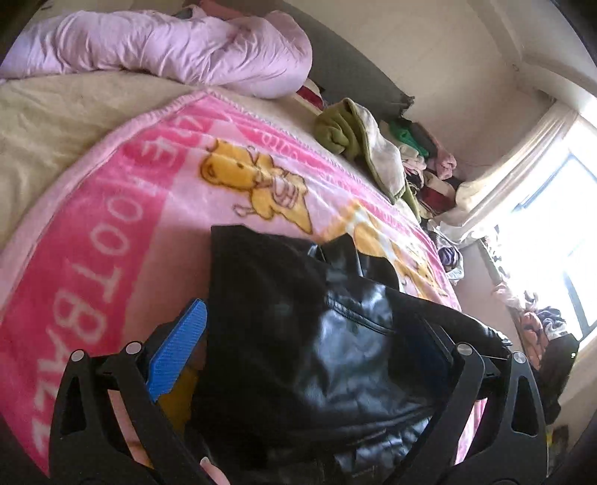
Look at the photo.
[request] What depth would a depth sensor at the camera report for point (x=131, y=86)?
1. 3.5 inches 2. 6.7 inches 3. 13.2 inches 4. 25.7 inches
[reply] 3. 13.2 inches
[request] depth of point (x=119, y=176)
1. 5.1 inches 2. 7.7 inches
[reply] 2. 7.7 inches
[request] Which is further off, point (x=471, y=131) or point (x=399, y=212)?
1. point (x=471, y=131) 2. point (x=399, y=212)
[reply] 1. point (x=471, y=131)
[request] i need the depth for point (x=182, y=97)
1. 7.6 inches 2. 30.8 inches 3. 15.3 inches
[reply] 3. 15.3 inches
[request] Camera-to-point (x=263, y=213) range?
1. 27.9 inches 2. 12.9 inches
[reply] 2. 12.9 inches
